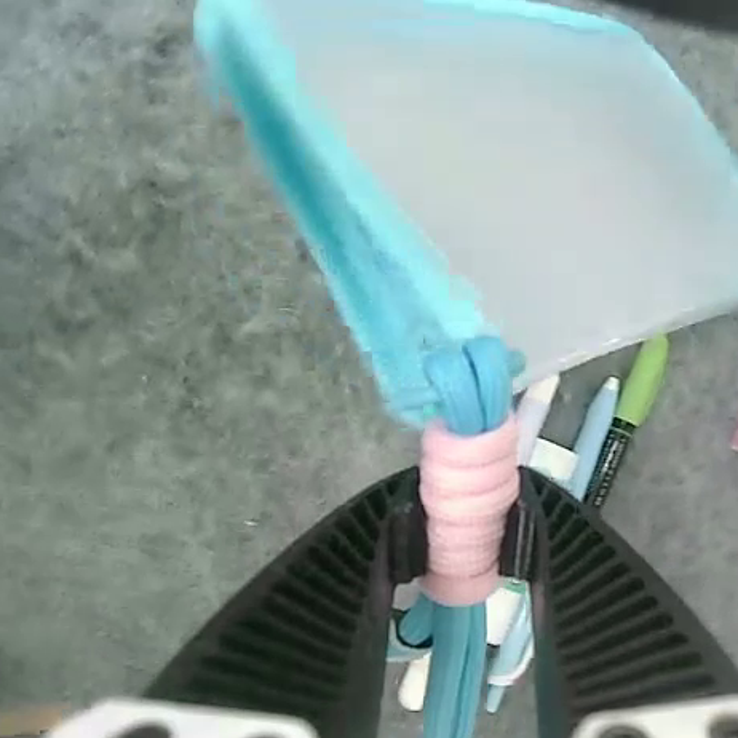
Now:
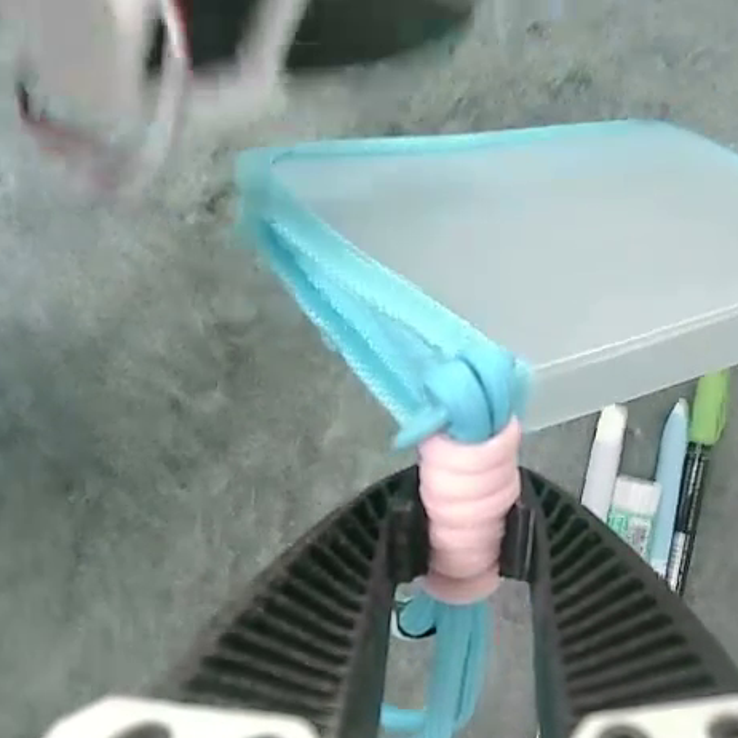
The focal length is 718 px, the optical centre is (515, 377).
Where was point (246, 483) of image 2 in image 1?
[139, 361]
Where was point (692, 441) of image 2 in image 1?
[617, 419]
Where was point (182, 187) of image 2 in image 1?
[133, 15]
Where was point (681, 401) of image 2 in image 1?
[613, 379]
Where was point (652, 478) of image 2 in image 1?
[571, 448]
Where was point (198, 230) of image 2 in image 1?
[141, 70]
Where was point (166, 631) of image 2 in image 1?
[13, 505]
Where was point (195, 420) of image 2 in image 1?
[94, 279]
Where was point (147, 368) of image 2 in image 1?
[50, 207]
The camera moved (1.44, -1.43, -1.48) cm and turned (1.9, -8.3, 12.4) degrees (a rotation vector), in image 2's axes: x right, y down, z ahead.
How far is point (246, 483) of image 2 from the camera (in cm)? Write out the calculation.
In image 1: (139, 361)
Lens distortion: small
Without the rotation = (139, 361) rotated by (-1.9, 8.3, -12.4) degrees = (269, 450)
Disparity in y = 450 - 483 = -33 px
Pixels from centre = 450 - 377 = 73 px
Depth = (focal length · move down - pixels from centre · move ahead) / disparity = (718 · (-1.43) - 73 · (-1.48)) / (-33) = (-1026.74 - (-108.04)) / (-33) = -918.7 / (-33) = 27.8 cm
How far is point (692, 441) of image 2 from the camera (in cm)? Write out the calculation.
In image 1: (617, 419)
Lens distortion: small
Without the rotation = (617, 419) rotated by (-1.9, 8.3, -12.4) degrees = (735, 409)
Disparity in x = 735 - 692 = 43 px
Pixels from centre = 735 - 515 = 220 px
Depth = (focal length · move right - pixels from centre · move ahead) / disparity = (718 · 1.44 - 220 · (-1.48)) / 43 = (1033.92 - (-325.6)) / 43 = 1359.52 / 43 = 31.6 cm
